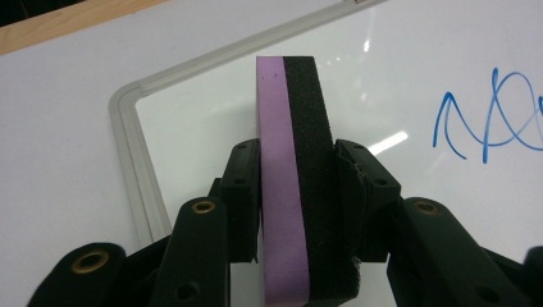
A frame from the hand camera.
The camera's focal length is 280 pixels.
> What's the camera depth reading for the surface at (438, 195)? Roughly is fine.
15 centimeters.
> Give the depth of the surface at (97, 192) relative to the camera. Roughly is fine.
17 centimeters.
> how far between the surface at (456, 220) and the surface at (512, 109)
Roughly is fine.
15 centimeters.
